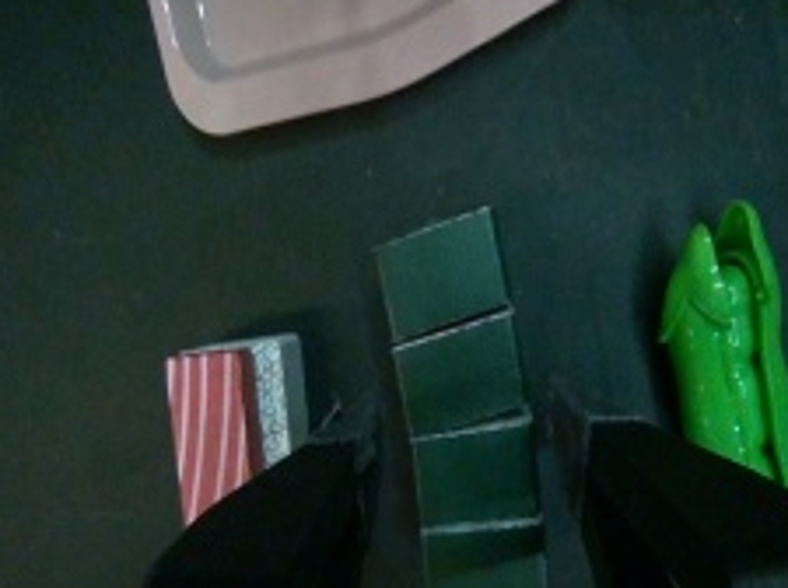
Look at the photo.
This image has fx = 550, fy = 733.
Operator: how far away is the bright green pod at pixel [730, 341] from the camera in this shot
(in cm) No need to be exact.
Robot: 16 centimetres.
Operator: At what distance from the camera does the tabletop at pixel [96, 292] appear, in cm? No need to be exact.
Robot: 20 centimetres.
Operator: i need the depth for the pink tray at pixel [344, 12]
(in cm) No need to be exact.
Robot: 18 centimetres.
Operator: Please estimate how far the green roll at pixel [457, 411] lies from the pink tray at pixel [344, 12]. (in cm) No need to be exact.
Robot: 11 centimetres.
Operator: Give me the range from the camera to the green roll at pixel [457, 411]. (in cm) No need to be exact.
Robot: 16 centimetres.
